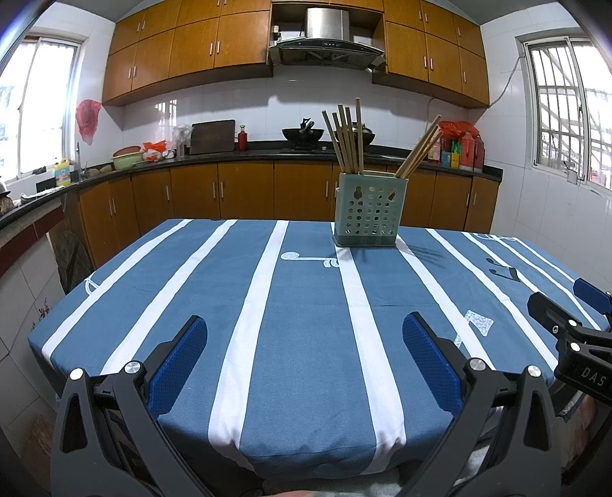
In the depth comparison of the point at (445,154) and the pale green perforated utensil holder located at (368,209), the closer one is the pale green perforated utensil holder located at (368,209).
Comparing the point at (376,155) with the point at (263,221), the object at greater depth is the point at (376,155).
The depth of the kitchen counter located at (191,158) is 146.5 centimetres.
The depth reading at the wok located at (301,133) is 154.9 centimetres.
